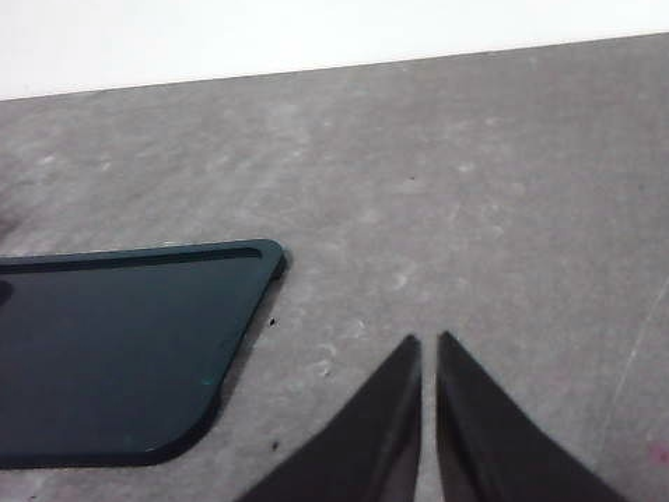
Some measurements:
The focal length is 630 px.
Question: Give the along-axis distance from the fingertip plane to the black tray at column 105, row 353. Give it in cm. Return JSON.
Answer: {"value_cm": 18.0}

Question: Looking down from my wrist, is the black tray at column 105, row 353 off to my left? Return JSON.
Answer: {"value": true}

